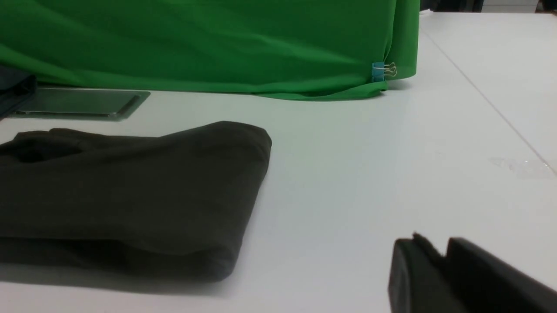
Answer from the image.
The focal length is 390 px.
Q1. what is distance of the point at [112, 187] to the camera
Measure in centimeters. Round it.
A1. 39 cm

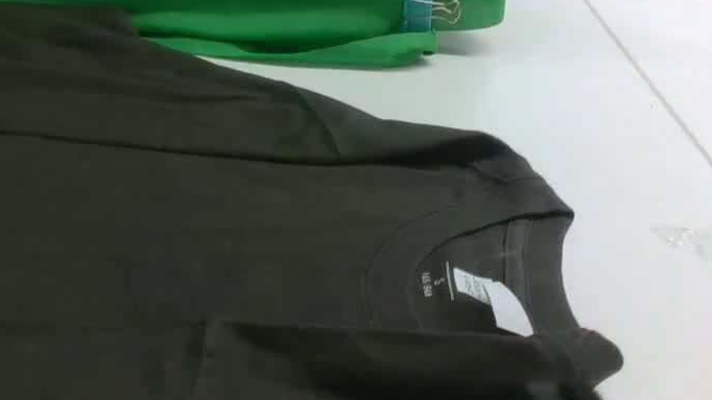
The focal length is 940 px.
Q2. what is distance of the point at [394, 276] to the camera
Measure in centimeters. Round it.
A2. 45 cm

